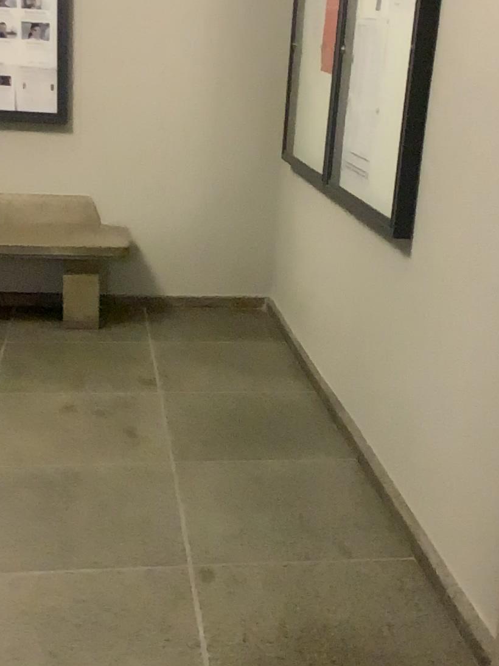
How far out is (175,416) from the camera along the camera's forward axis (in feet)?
12.5

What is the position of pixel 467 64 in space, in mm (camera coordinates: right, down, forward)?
(604, -741, 2647)

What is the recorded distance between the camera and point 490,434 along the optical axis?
248 centimetres

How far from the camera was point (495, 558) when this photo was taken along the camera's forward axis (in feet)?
7.93

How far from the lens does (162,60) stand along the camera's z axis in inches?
193

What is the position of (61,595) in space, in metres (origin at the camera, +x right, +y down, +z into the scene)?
(-0.50, 0.70, 2.61)

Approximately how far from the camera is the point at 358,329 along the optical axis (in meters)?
3.65

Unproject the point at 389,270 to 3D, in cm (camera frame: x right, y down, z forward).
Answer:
(48, -21, 329)

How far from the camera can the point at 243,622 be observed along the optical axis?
2.54 meters

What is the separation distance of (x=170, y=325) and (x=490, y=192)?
8.66 feet

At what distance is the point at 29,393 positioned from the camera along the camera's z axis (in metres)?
3.93

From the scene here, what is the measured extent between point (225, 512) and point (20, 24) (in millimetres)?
2876

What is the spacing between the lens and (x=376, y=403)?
3.43m

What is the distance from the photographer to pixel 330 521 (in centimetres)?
308
